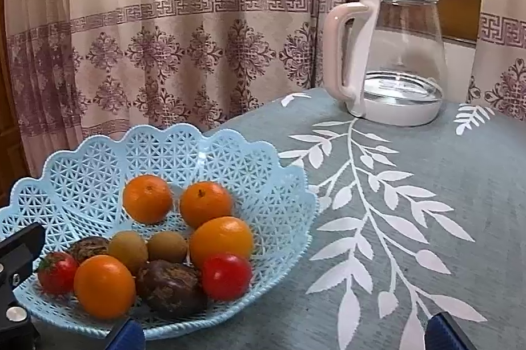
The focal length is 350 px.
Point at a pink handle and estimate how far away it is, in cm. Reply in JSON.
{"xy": [343, 12], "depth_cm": 36.8}
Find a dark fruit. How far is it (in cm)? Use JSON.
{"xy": [168, 288], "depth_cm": 18.2}
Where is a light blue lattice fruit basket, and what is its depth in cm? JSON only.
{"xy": [76, 192], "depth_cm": 25.0}
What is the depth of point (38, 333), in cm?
17.4
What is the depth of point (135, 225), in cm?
26.5
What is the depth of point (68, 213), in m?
0.239
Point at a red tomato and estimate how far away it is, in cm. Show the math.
Location: (225, 272)
Opposite edges: (201, 276), (251, 276)
Span in pixels = 251 - 201 = 50 px
Physical span: about 2.8 cm
Distance = focal length * physical span / span in pixels = 350 * 2.8 / 50 = 19.6 cm
